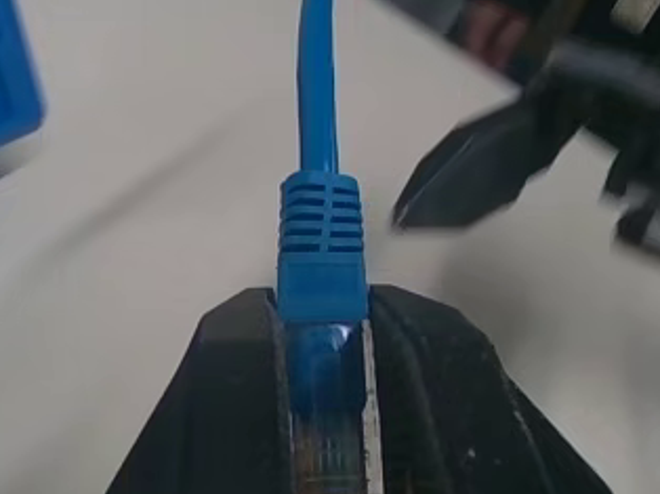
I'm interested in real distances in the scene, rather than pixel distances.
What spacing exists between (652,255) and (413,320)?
6.38 inches

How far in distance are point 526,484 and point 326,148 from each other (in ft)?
0.185

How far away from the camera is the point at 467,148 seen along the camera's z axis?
19.5cm

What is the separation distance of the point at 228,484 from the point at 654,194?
0.590 feet

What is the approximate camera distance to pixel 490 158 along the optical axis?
0.667ft

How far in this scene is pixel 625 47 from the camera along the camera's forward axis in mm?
209

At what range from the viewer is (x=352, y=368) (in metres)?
0.090

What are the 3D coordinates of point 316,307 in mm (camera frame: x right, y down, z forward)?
(-2, 7, 93)

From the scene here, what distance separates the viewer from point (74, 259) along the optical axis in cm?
26.7

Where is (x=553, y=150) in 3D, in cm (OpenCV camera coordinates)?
(5.9, -2.6, 22.8)

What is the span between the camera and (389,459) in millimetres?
80

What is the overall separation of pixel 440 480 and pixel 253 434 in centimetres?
1.5

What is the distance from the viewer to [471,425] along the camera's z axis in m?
0.071

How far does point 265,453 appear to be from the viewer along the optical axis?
0.220 feet

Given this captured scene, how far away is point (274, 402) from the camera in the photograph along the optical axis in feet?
0.238

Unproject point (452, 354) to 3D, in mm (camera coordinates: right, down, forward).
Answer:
(11, 10, 80)
